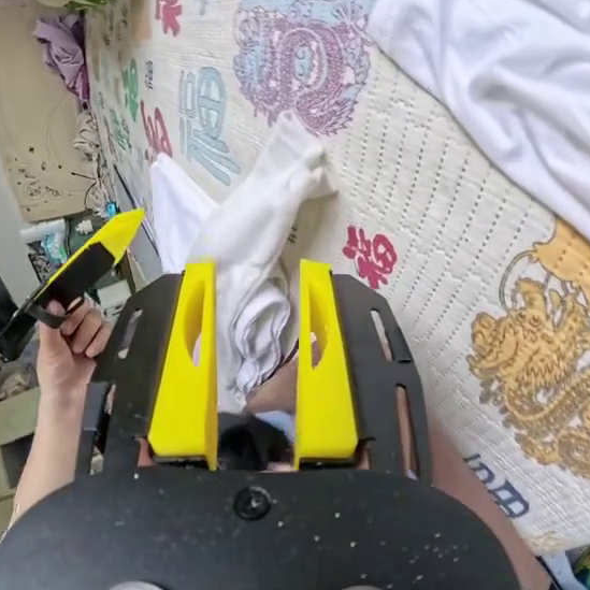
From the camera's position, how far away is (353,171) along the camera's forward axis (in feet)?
0.574

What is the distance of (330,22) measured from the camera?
13.2cm

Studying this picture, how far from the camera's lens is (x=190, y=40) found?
0.243 m

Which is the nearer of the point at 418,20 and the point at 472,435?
the point at 418,20

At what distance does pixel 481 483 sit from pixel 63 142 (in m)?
2.051

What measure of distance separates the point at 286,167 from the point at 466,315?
0.160 meters

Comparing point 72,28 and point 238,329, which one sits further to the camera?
point 72,28

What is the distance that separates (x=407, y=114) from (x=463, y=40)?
48 millimetres

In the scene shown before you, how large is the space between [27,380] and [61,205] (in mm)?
1774

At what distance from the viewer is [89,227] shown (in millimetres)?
1646

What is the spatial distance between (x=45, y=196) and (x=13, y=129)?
0.491 metres

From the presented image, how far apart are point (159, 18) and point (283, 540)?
511 millimetres

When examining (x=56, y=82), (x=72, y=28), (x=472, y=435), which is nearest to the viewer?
(x=472, y=435)

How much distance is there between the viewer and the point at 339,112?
0.162 meters

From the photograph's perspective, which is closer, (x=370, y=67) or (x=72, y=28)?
(x=370, y=67)

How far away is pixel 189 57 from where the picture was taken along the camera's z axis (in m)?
0.259

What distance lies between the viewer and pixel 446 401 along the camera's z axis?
0.604ft

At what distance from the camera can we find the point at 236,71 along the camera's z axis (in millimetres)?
214

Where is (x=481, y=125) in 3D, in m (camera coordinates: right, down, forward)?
(0.084, -0.071, 0.105)

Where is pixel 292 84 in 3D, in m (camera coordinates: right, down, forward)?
(0.002, -0.144, 0.177)

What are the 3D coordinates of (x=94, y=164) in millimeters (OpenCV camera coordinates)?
(-984, -635, 1182)

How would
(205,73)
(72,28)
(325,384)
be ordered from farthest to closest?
(72,28) > (205,73) > (325,384)

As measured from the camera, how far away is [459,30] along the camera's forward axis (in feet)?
0.288
